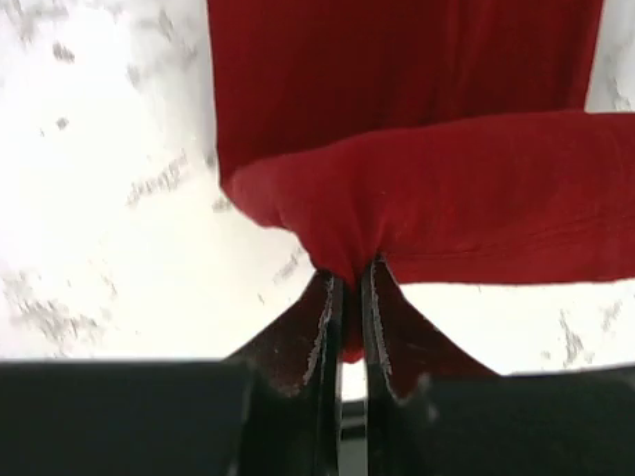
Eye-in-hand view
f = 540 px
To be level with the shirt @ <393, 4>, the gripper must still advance 6 inches.
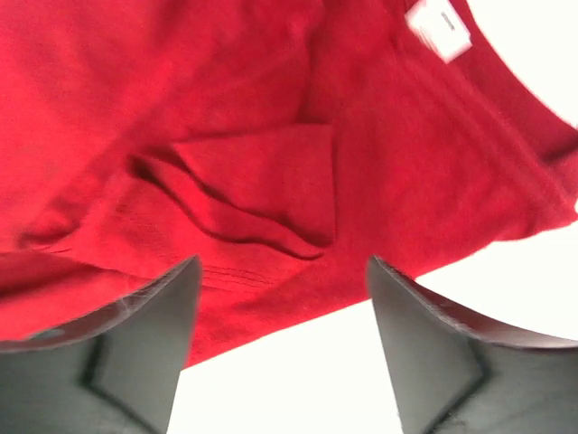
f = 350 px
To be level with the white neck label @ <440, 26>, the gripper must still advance 3 inches.
